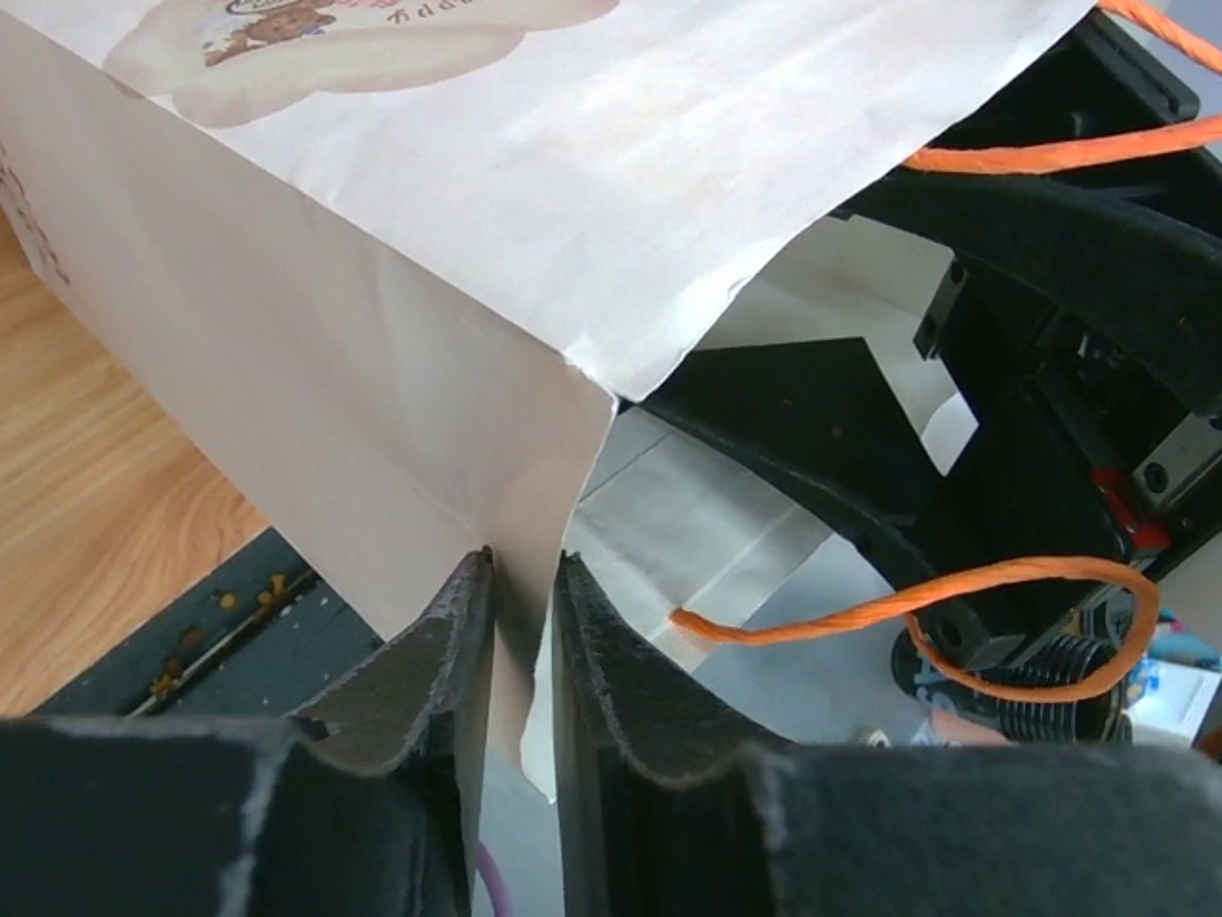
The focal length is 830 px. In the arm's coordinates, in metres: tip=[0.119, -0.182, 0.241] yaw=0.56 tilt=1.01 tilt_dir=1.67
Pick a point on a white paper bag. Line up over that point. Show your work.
White paper bag: pixel (400, 218)
Spot straight below the gripper: (192, 488)
Offset right in the picture ≈ -0.029 m (as if seen from straight overhead; perspective puts the point's pixel right of the landing spot)
Offset up in the picture ≈ 0.055 m
Picture right, in the arm's axes = (cos(yaw), sin(yaw)) = (cos(0.56), sin(0.56)) = (0.847, 0.531)
Picture up, in the arm's axes = (-sin(yaw), cos(yaw)) = (-0.531, 0.847)
Move = offset right · picture right + offset up · picture up = -0.029 · (0.847, 0.531) + 0.055 · (-0.531, 0.847) = (-0.054, 0.031) m
New position = tip + move = (0.119, -0.182) + (-0.054, 0.031) = (0.065, -0.151) m
Length of the move = √((-0.054)² + 0.031²) = 0.062 m
Lined up already (within 0.02 m)? 0.062 ≥ 0.02, so no
